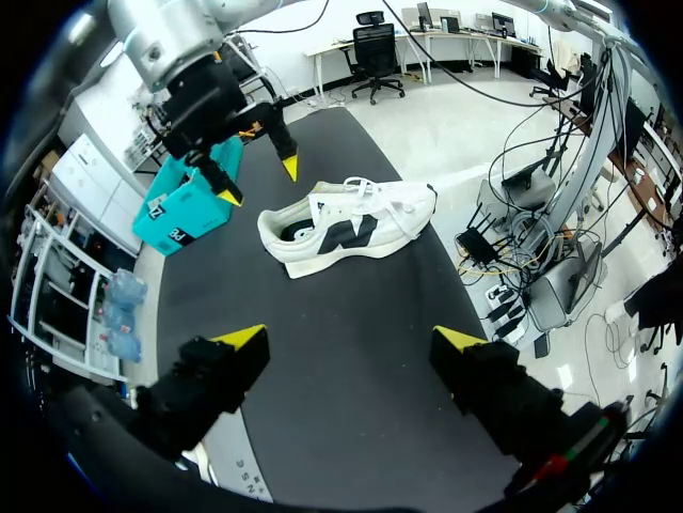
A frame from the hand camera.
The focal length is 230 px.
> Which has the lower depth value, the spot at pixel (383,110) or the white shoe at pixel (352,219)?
the white shoe at pixel (352,219)
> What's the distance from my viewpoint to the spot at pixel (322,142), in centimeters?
57.9 centimeters
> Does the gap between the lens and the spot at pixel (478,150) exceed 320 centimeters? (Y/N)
N
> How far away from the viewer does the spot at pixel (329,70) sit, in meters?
2.404 meters
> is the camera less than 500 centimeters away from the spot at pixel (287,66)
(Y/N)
Y
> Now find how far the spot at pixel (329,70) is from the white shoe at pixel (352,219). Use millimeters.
3271 millimeters
